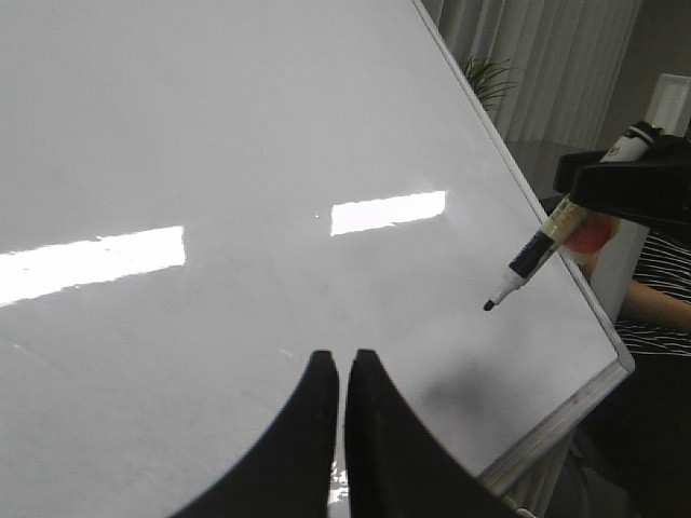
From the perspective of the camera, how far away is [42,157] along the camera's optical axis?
27.6cm

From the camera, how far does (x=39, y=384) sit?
0.232m

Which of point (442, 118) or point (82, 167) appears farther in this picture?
point (442, 118)

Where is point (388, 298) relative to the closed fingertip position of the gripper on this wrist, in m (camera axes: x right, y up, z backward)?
(0.031, -0.012, -0.271)

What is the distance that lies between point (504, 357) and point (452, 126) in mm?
258

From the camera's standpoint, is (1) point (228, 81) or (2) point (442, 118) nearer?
(1) point (228, 81)

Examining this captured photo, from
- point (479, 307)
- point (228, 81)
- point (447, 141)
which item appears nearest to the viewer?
point (228, 81)

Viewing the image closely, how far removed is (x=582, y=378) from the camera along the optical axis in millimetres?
504

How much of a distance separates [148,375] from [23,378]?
0.172 feet

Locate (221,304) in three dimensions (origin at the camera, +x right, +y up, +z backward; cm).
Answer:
(-7.0, -3.8, -30.2)

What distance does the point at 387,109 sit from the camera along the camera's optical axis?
0.509m

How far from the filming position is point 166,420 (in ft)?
0.841

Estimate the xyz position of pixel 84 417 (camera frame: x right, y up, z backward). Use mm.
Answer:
(-115, -79, -237)

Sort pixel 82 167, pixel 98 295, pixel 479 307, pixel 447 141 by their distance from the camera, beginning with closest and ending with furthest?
pixel 98 295 < pixel 82 167 < pixel 479 307 < pixel 447 141

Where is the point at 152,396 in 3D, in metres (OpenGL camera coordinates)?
(-0.093, -0.076, -0.257)

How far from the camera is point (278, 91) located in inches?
16.42

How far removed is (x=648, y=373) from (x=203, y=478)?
1098 millimetres

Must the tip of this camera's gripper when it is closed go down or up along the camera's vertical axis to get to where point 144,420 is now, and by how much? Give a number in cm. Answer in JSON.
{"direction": "down", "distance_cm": 5.2}

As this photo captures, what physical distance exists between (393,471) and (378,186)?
38.1 centimetres

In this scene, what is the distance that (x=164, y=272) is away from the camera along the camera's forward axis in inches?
11.39

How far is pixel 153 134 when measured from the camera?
324mm

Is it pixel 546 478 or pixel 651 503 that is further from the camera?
pixel 651 503

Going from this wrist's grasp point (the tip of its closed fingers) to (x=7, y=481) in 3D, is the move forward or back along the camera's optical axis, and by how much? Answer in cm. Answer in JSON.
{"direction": "forward", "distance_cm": 9.4}

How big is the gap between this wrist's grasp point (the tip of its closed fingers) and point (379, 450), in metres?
0.041

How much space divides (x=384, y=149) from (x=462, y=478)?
42.0 cm

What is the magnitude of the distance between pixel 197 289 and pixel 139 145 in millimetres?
94

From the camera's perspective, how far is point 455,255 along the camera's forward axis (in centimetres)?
46.7
